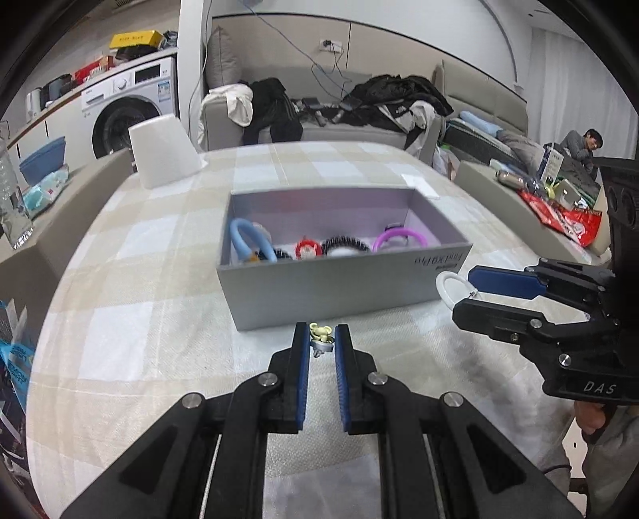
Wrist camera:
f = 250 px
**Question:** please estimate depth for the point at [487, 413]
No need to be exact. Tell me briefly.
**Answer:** I'd estimate 13 cm.

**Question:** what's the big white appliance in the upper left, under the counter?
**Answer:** a front-loading washing machine

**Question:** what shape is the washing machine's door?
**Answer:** round

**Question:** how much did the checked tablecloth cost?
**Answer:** the photo can't tell me what it cost.

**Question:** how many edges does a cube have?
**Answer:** a cube has twelve edges.

